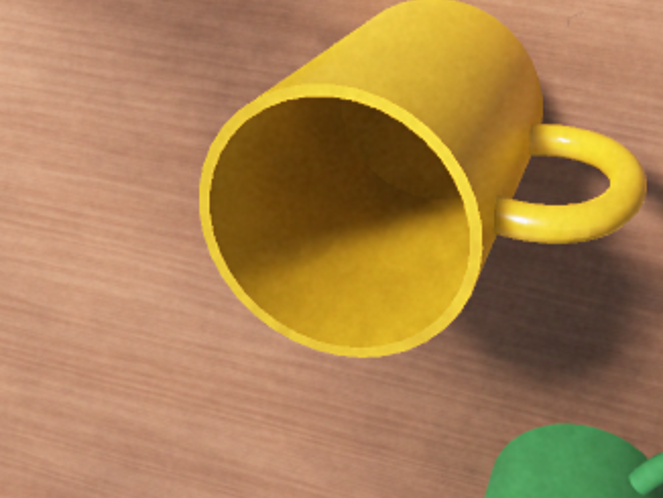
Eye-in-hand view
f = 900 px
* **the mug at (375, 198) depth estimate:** 12.5 inches
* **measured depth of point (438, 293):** 9.8 inches
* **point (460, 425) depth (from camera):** 14.6 inches
